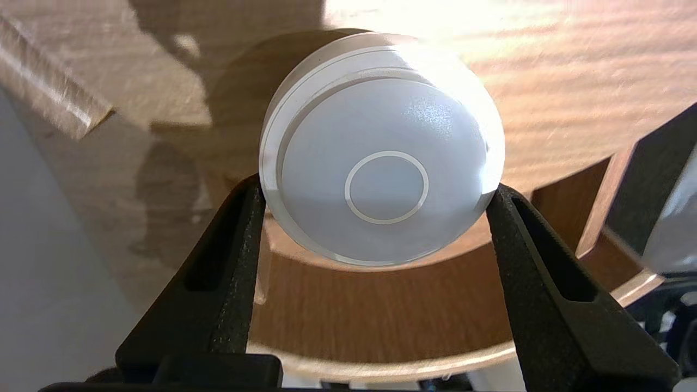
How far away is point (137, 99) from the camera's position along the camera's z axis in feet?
0.466

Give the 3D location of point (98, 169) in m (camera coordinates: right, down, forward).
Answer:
(-0.566, -0.066, 0.798)

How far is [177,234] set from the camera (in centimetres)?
91.0

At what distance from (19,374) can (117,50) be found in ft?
2.917

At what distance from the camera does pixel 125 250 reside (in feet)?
3.021

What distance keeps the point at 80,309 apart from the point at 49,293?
0.101m

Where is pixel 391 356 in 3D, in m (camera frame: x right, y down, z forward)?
(0.034, 0.126, 0.281)

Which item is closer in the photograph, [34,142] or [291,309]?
[291,309]

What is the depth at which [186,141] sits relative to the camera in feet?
0.511

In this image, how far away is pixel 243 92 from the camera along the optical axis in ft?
0.483

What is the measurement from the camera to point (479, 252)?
0.350m

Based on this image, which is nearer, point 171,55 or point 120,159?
point 171,55

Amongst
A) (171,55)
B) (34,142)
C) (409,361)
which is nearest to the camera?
(171,55)

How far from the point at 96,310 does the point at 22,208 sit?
1.027ft

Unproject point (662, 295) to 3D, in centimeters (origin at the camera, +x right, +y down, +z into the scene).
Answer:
(35.4, 11.0, 39.4)

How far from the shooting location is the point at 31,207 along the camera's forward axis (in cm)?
74.1

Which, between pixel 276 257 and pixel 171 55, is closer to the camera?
pixel 171 55

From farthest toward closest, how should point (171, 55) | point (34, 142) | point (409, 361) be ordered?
point (34, 142)
point (409, 361)
point (171, 55)

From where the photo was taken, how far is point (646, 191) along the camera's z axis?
56.7 cm

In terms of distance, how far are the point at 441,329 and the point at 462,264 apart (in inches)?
2.96

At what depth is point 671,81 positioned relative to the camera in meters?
0.165

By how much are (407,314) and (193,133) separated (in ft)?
0.792

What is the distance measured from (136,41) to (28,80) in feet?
0.143
